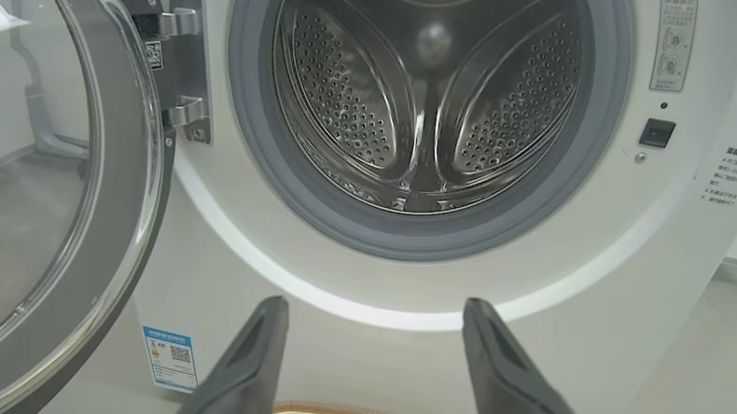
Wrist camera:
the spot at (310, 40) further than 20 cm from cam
yes
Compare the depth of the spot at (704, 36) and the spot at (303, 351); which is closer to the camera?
spot at (704, 36)
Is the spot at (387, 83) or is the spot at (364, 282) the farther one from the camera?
spot at (364, 282)
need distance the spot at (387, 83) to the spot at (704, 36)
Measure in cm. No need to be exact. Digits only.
23
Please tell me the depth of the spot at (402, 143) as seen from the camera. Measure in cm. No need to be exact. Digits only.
43
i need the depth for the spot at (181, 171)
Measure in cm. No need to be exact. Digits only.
43
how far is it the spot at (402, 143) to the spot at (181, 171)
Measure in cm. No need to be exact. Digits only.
21
